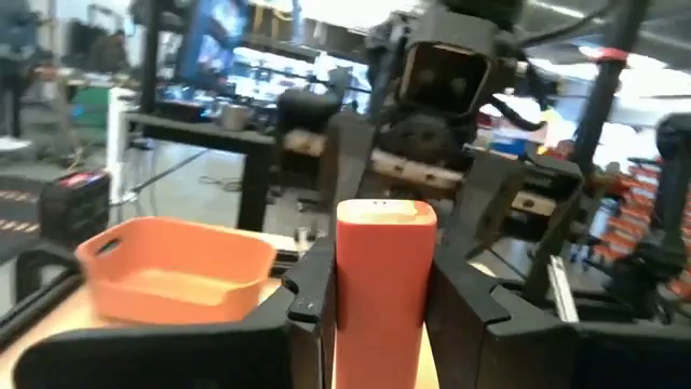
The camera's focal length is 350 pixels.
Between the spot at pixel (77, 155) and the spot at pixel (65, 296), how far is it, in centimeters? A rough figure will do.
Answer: Best guess: 396 centimeters.
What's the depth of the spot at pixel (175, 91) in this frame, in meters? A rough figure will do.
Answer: Close to 1.05 meters.
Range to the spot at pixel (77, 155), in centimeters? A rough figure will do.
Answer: 350 centimeters from the camera.
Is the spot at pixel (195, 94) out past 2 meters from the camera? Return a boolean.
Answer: False
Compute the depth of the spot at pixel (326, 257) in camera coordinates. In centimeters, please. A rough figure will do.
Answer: Roughly 9 centimeters from the viewpoint.
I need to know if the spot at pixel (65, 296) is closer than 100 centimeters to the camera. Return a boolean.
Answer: True
